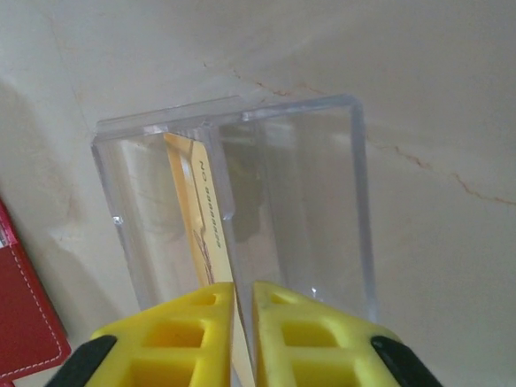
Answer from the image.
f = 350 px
How far off are the gripper fingertips from the red card holder near (11, 336)?
Close to 12.0 cm.
